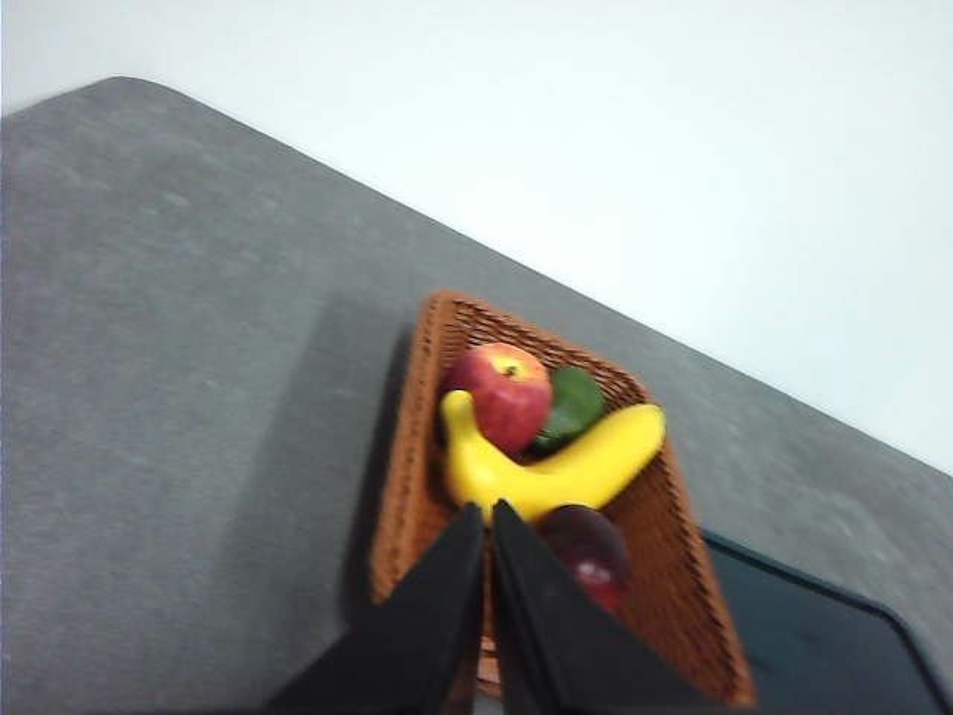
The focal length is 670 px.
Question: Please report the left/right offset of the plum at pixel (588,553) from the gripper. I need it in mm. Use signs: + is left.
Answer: -49

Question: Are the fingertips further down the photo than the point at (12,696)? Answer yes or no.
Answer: no

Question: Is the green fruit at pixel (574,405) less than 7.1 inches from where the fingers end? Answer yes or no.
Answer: no

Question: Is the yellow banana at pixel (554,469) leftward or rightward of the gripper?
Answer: right

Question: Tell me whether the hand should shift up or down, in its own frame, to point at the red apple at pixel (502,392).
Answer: down

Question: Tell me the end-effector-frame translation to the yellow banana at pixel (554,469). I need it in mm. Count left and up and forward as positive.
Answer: (-38, -130, 246)

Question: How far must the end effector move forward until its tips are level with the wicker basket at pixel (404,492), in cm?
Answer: 16.3

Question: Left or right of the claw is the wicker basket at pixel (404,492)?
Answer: left

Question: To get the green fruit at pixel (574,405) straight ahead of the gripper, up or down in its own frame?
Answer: down

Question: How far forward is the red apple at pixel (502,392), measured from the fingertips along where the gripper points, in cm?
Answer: 26.1

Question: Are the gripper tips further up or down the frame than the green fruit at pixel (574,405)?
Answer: down

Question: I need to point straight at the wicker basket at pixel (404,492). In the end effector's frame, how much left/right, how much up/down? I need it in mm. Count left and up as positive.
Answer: (39, -95)

